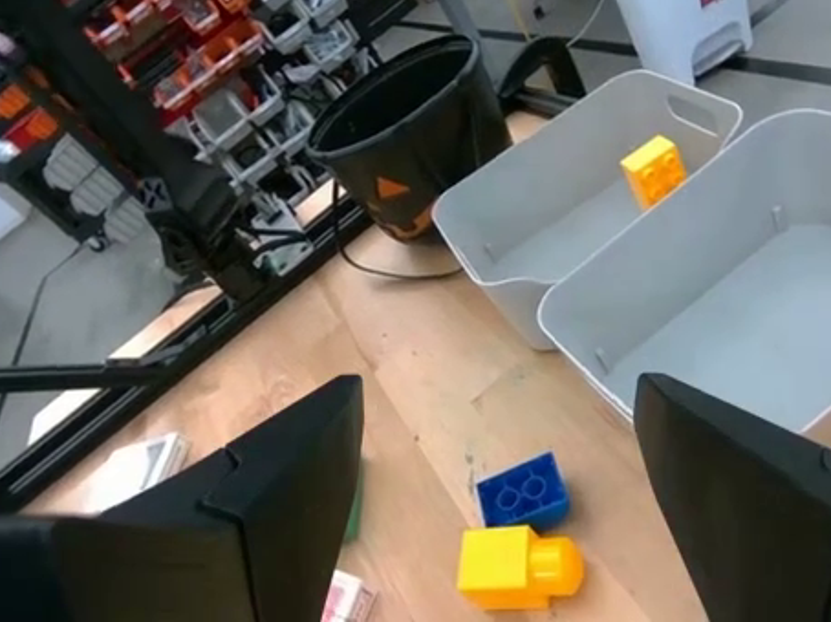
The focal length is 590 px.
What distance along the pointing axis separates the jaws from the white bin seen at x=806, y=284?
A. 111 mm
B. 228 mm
B. 228 mm
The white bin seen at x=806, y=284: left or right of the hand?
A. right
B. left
A. right
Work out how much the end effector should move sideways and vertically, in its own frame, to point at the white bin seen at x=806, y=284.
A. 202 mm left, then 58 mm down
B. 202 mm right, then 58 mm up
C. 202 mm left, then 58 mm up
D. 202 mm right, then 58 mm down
D. 202 mm right, then 58 mm down
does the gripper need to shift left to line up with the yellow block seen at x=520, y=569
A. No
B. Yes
A. No
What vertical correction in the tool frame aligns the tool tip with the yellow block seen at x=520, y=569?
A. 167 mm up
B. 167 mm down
B. 167 mm down
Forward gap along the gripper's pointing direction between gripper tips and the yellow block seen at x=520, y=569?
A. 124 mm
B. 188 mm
A. 124 mm
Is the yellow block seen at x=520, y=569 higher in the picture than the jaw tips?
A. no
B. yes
A. no
